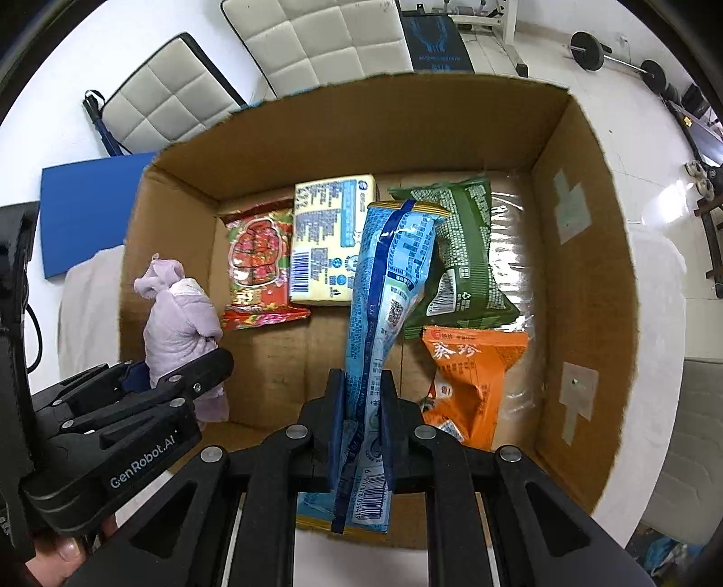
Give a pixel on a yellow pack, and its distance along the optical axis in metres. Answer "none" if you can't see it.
(326, 239), 0.181 metres

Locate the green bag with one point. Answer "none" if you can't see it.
(465, 252)

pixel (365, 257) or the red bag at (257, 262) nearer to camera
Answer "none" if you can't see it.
Pixel (365, 257).

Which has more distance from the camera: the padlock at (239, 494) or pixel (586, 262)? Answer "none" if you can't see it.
none

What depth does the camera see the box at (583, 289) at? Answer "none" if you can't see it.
0.129 metres.

